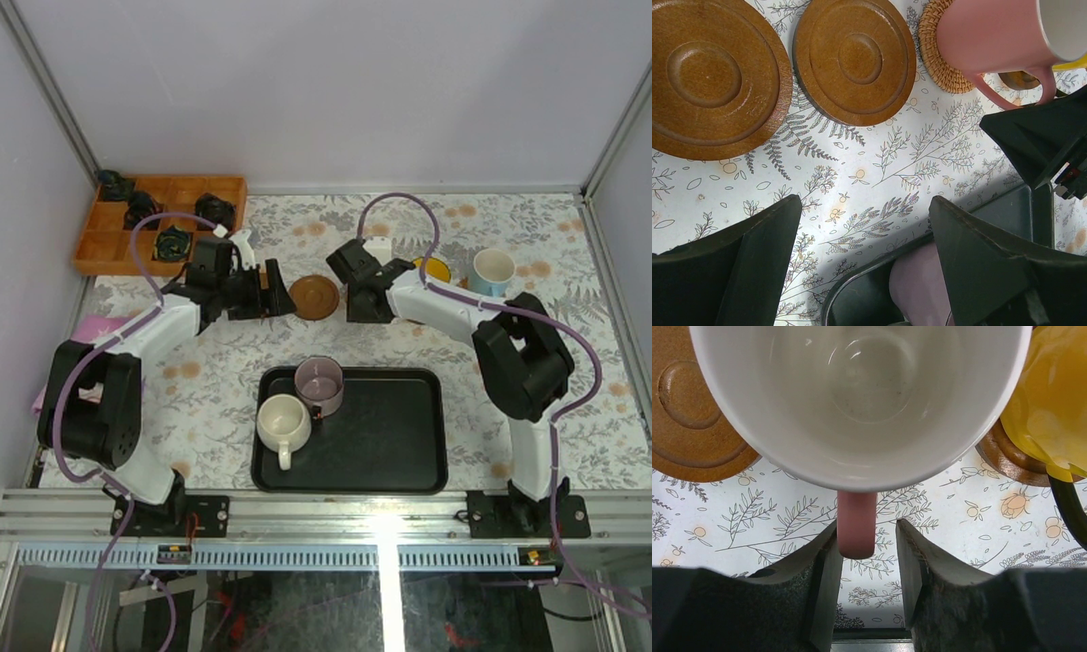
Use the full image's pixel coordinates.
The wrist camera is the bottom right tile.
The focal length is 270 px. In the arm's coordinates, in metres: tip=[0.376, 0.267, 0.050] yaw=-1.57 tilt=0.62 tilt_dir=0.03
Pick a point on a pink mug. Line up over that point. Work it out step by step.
Pink mug: pixel (859, 393)
Spot straight below the gripper: (872, 502)
Error right in the image ≈ -0.006 m
Error up in the image ≈ 0.072 m
Image right, in the arm's axes = (cos(yaw), sin(yaw)) = (cos(-1.57), sin(-1.57)) = (0.001, -1.000)
Image up, in the arm's axes = (-sin(yaw), cos(yaw)) = (1.000, 0.001)
Move = error right * image right + error up * image up = -0.006 * (0.001, -1.000) + 0.072 * (1.000, 0.001) = (0.072, 0.006) m
New position = tip + move = (0.376, 0.267) + (0.072, 0.006) = (0.448, 0.273) m
Length of the move = sqrt(0.072^2 + 0.006^2) = 0.072 m
Lined up before the move (within 0.02 m)? 0.072 >= 0.02, so no
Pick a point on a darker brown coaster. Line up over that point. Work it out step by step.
Darker brown coaster: pixel (1006, 458)
Spot straight below the gripper: (872, 502)
Error right in the image ≈ 0.088 m
Error up in the image ≈ 0.033 m
Image right, in the arm's axes = (cos(yaw), sin(yaw)) = (cos(-1.57), sin(-1.57)) = (0.001, -1.000)
Image up, in the arm's axes = (-sin(yaw), cos(yaw)) = (1.000, 0.001)
Move = error right * image right + error up * image up = 0.088 * (0.001, -1.000) + 0.033 * (1.000, 0.001) = (0.033, -0.088) m
New position = tip + move = (0.376, 0.267) + (0.033, -0.088) = (0.409, 0.179) m
Length of the move = sqrt(0.033^2 + (-0.088)^2) = 0.094 m
Lined up before the move (within 0.02 m)? 0.094 >= 0.02, so no
